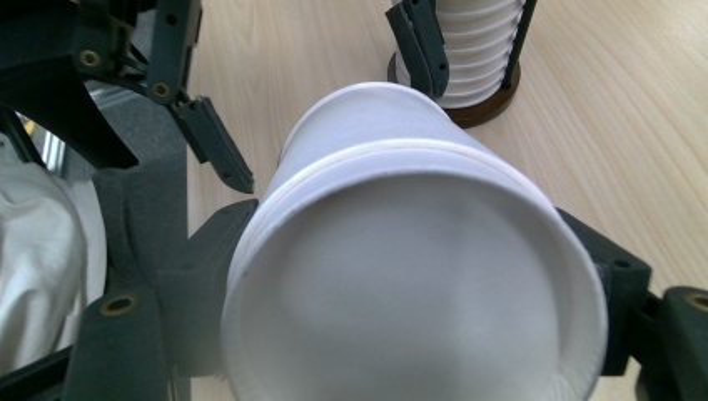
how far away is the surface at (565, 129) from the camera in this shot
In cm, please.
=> 27.3 centimetres.
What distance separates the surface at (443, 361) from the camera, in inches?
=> 2.9 inches.
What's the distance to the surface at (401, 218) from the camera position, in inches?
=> 2.5 inches.
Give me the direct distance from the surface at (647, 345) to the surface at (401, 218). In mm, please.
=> 52 millimetres.
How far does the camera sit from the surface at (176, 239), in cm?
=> 38.6 centimetres.
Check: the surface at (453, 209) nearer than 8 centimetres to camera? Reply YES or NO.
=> YES.
